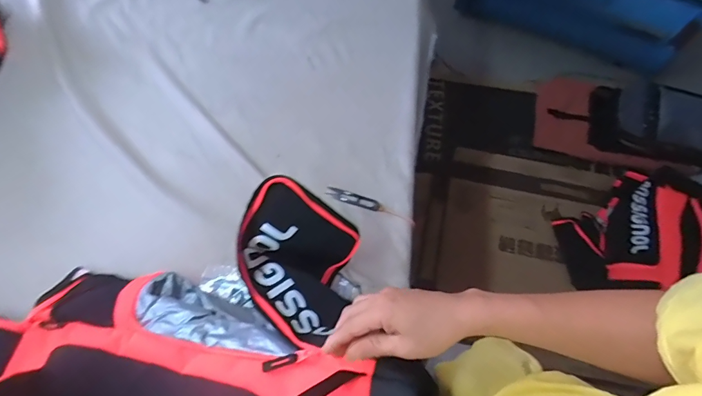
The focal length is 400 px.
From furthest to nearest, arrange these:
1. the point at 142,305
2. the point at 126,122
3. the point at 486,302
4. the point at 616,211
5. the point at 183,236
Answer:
the point at 616,211 → the point at 126,122 → the point at 183,236 → the point at 142,305 → the point at 486,302

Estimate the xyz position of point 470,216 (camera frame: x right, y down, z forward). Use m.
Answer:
(0.382, 0.059, 1.281)

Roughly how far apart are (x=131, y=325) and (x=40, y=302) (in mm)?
168

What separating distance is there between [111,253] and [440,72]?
4.088ft

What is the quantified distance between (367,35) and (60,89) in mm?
604

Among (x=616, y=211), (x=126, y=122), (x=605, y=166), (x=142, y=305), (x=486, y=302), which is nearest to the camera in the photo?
(x=486, y=302)

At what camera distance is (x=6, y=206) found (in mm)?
691

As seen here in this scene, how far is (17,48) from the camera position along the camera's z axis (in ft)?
2.631

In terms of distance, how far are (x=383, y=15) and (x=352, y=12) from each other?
0.212 feet

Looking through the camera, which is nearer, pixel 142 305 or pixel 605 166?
pixel 142 305

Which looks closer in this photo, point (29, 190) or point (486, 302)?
point (486, 302)

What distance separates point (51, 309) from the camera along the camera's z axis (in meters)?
0.594

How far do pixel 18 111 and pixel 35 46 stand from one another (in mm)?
147

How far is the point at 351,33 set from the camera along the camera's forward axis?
0.812 meters

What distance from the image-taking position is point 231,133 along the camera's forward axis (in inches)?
29.77

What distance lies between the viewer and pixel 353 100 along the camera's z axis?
0.770 meters

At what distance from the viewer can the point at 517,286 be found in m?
1.277

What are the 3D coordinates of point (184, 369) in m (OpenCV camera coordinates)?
(-0.206, 0.211, 0.495)

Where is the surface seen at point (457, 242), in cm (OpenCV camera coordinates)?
(34.3, 14.2, 129.0)

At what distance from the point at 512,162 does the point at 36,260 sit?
131.9 cm

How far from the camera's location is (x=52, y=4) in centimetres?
84.8

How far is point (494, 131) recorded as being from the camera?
4.868 feet

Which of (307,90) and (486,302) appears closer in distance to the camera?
(486,302)
